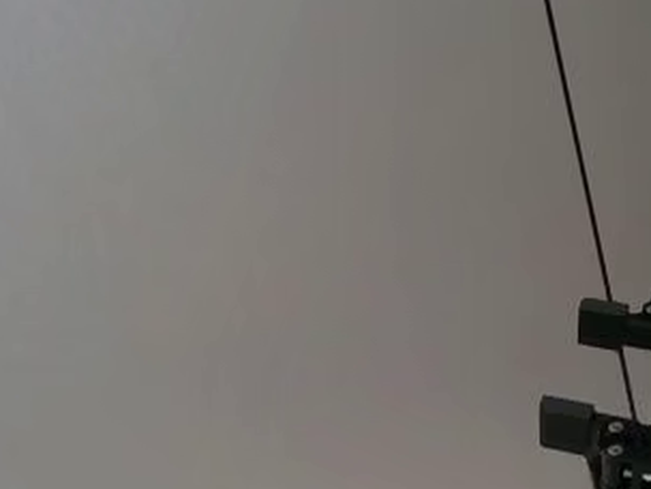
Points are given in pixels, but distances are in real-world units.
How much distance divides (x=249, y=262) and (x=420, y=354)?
0.132m

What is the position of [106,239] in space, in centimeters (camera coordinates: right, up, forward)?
(-11.5, 0.1, 47.2)

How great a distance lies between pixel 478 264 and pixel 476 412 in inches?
4.09

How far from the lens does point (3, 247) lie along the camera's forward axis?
45.4 cm

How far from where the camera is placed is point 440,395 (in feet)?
1.841

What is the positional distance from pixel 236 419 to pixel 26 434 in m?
0.115

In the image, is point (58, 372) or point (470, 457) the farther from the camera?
point (470, 457)

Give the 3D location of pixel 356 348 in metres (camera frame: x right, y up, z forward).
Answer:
(0.020, -0.066, 0.535)

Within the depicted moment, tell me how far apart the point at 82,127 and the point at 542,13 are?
29.7 centimetres

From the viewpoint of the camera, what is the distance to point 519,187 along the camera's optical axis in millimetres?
567

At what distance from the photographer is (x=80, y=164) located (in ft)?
1.519

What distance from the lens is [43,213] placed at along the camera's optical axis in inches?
18.06

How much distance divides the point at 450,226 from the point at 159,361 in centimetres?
20.1

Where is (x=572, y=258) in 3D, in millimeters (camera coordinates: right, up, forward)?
(177, -9, 591)

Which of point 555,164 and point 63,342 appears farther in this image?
point 555,164

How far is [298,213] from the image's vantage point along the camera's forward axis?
51.1 cm

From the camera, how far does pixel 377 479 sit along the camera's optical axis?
550 millimetres

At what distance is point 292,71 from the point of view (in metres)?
0.500

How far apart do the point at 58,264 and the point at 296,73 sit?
16.8 cm

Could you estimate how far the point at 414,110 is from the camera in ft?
1.747
